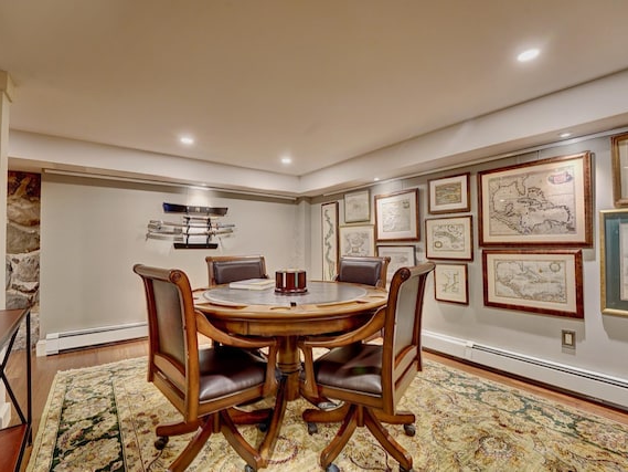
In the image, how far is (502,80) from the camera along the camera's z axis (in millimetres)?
2108

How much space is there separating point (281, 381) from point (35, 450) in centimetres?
138

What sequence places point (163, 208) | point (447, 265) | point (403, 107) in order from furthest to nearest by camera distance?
1. point (163, 208)
2. point (447, 265)
3. point (403, 107)

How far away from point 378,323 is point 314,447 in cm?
87

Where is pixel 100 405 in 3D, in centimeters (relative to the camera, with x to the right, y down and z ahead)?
(-150, 119, 223)

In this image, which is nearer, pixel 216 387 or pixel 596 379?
pixel 216 387

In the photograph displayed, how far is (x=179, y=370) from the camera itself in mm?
1430

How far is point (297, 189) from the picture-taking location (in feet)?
16.2

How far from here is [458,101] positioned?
95.2 inches

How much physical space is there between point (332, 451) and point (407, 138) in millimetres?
2815

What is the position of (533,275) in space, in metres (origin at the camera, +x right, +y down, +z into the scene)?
(1.86, 0.34, 2.70)

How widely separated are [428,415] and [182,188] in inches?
148

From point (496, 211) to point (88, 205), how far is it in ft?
14.1

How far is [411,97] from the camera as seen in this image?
2365 millimetres

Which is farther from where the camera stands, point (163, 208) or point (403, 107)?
point (163, 208)

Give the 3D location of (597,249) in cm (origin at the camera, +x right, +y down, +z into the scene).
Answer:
(211, 10, 238)

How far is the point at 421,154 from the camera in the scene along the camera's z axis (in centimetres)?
319

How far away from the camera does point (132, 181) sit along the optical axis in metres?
3.86

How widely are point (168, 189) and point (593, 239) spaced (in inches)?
173

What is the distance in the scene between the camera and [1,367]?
1683mm

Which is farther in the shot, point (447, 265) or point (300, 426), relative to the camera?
point (447, 265)

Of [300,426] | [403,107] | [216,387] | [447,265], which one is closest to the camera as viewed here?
[216,387]

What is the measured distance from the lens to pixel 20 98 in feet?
7.67
